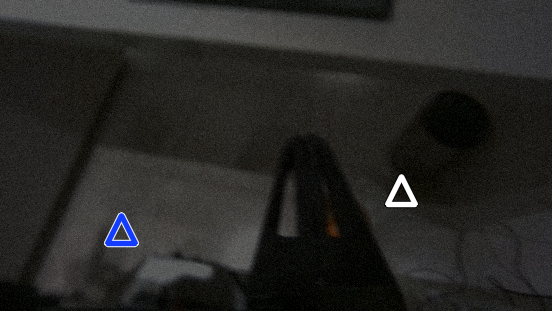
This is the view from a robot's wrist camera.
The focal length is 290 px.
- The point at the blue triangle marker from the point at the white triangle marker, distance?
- Just about 1.098 m.
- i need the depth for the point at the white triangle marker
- The depth is 1.118 m.
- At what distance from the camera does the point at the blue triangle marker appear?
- Its depth is about 1.145 m.
